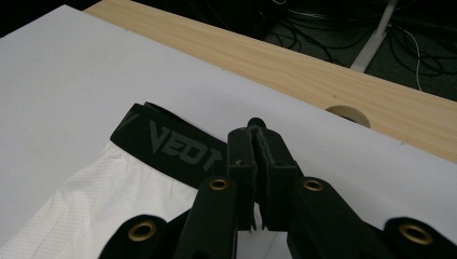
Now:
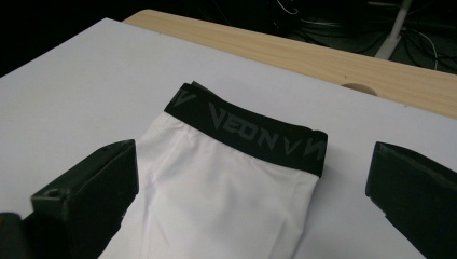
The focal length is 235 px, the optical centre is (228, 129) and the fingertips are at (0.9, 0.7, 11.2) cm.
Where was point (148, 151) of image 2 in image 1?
[84, 188]
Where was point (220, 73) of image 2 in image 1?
[191, 87]
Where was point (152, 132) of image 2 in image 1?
[90, 164]
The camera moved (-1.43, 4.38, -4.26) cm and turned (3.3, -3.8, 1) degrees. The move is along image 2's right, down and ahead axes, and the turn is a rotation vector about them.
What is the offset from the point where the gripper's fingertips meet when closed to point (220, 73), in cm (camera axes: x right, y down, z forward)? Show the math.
Same point in image 1: (191, 87)
Lens distortion: small
Without the rotation = (191, 87) rotated by (-3.3, 3.8, -1) degrees = (206, 102)
Disparity in y = 102 - 73 = 29 px
Pixels from centre = 102 - 129 = -27 px
Depth = (focal length · move down - pixels from centre · move ahead) / disparity = (235 · 4.38 - (-27) · (-4.26)) / 29 = (1029.3 - 115.02) / 29 = 914.28 / 29 = 31.5 cm
Right of the camera = (x - centre x) · depth / focal length = (220 - 228) · 31.5 / 235 = -1.1 cm
Down from the camera = (y - centre y) · depth / focal length = (73 - 129) · 31.5 / 235 = -7.5 cm
From the fingertips = (right, down, depth) - fingertips = (-1.1, -7.5, 31.5) - (0.9, 0.7, 11.2) = (-2.0, -8.2, 20.3) cm
Would closing now pinch that exact spot? no
